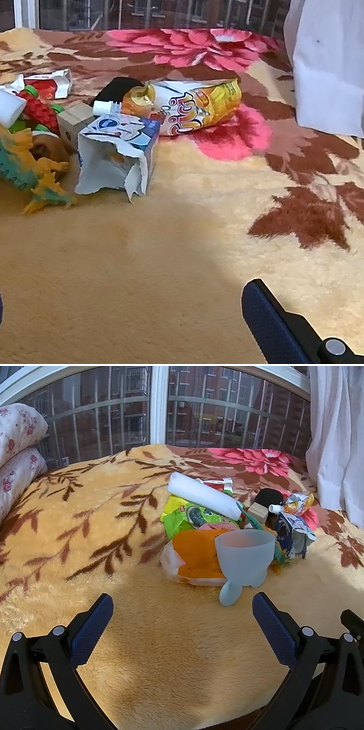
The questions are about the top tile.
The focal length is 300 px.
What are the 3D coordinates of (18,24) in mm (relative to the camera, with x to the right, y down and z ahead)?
(-353, -377, 541)

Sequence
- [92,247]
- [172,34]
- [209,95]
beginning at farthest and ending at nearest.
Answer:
1. [172,34]
2. [209,95]
3. [92,247]

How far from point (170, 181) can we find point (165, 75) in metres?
0.276

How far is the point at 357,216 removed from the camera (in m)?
0.272

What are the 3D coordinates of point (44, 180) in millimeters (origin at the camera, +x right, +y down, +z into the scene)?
(-102, -2, 207)

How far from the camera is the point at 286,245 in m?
0.213

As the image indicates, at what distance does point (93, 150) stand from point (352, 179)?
32.7cm

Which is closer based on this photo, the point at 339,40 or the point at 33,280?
the point at 33,280

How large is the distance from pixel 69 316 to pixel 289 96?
1.709 ft

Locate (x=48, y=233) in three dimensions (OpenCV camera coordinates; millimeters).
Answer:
(-91, 35, 187)

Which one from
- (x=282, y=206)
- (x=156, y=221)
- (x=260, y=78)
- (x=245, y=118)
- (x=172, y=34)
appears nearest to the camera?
(x=156, y=221)

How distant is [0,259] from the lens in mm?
157

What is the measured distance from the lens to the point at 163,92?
28.6cm

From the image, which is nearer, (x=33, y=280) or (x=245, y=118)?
(x=33, y=280)

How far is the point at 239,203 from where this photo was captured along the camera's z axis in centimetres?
25.3

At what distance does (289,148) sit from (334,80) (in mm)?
201

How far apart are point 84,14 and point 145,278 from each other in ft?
2.491

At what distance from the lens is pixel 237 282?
17.9cm

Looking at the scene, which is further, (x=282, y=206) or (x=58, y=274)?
(x=282, y=206)

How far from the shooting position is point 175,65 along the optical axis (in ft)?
1.727

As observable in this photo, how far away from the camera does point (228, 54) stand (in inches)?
23.99

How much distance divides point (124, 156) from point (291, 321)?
0.183m

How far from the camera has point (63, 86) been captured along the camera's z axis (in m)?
0.359
